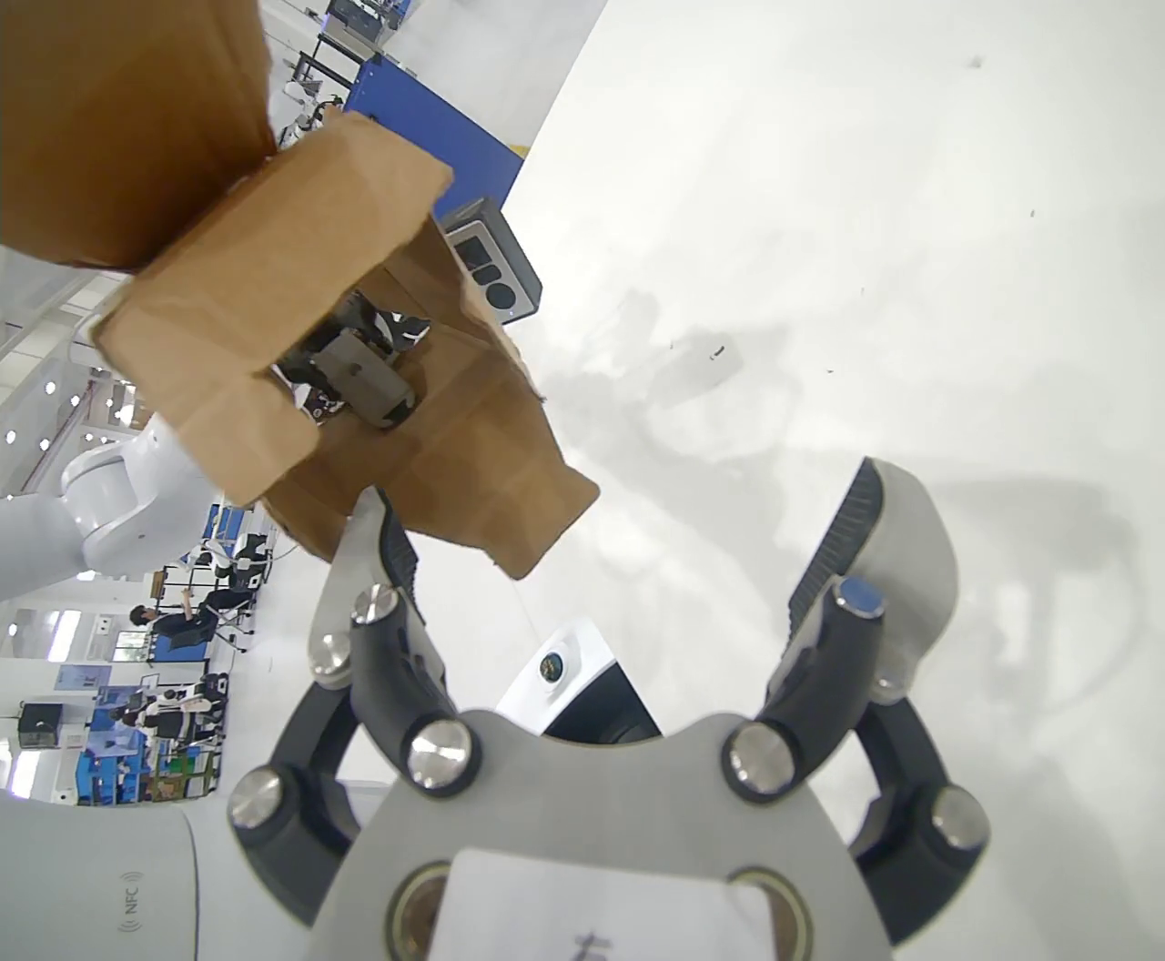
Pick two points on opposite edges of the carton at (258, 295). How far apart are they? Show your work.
Actual span ≈ 7.7 cm
Edge pixels: (145, 397), (421, 151)
Span in the image = sqrt((421 - 145)^2 + (397 - 151)^2) = 370 px
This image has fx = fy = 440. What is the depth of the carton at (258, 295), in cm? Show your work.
Depth = focal length * actual span / span in the image = 440 * 7.7 / 370 = 9.2 cm
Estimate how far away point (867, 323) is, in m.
0.234
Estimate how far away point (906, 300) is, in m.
0.223
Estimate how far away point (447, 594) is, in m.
1.813
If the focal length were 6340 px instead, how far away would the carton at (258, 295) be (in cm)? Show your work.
Depth = focal length * actual span / span in the image = 6340 * 7.7 / 370 = 131.9 cm
